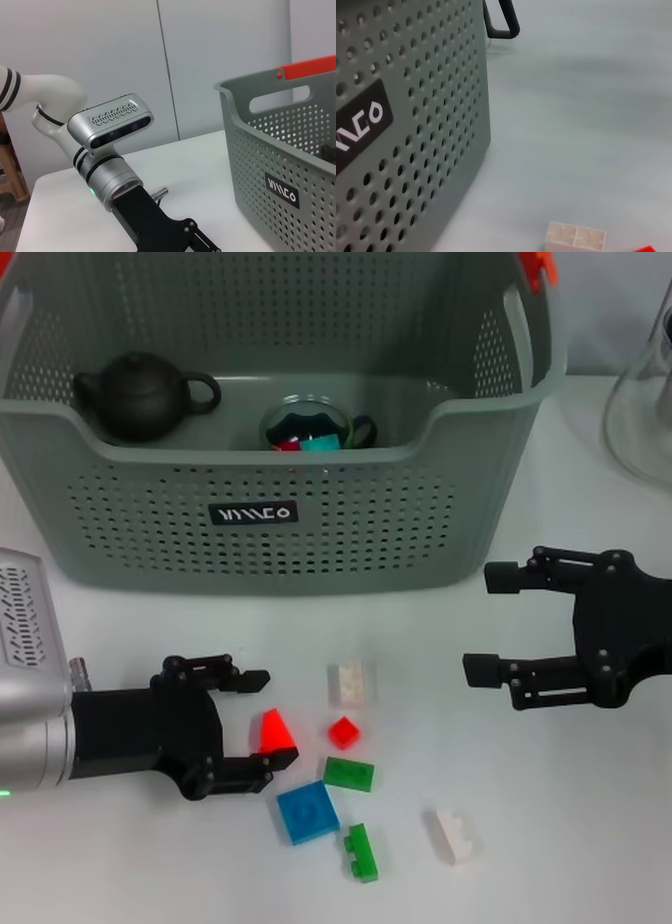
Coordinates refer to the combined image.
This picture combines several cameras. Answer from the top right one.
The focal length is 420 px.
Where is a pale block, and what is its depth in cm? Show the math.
Location: (577, 243)
Edges: (545, 237), (604, 250)
Span in pixels = sqrt((604 - 545)^2 + (250 - 237)^2) = 60 px
Physical span ≈ 3.2 cm
Depth = focal length * physical span / span in pixels = 420 * 3.2 / 60 = 22.4 cm
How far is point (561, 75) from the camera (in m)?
0.451
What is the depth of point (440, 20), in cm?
22.1
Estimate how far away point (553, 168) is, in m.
0.307
